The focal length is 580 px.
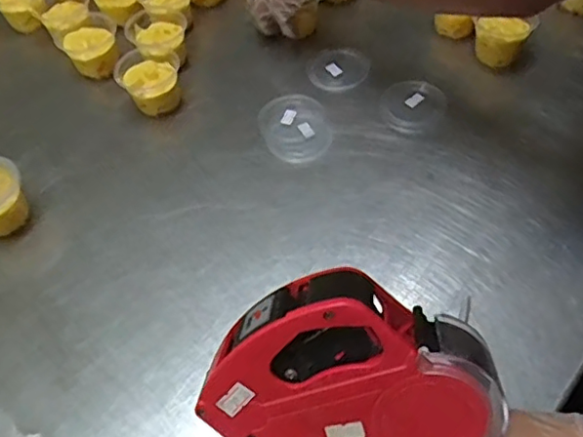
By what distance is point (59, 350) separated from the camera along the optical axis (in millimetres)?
527

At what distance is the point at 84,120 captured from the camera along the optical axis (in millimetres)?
737

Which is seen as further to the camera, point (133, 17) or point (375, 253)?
point (133, 17)

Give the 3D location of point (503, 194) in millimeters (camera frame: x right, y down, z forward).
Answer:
(212, -24, 574)

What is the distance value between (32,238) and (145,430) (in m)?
0.256

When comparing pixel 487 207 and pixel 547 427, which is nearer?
pixel 547 427

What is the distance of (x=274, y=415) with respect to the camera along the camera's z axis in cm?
32.0

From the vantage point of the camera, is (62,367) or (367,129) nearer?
(62,367)

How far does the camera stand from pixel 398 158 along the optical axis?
618mm

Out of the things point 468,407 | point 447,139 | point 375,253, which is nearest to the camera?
point 468,407

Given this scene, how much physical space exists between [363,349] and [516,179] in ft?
1.169

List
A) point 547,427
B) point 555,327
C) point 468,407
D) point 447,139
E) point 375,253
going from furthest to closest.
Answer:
1. point 447,139
2. point 375,253
3. point 555,327
4. point 547,427
5. point 468,407

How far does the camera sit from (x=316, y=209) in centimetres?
58.7

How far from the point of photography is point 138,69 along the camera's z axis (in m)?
0.687

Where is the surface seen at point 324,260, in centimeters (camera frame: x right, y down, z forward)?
(3.2, 4.0, 55.0)

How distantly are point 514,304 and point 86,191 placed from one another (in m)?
0.449

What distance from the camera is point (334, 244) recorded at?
0.560 metres

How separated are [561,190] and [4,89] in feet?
2.370

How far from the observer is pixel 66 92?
2.593ft

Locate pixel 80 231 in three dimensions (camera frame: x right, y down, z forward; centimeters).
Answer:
(-21.5, 1.4, 60.7)

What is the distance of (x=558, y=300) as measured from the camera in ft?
1.648

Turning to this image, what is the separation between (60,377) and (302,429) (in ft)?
0.917

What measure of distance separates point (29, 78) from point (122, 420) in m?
0.552
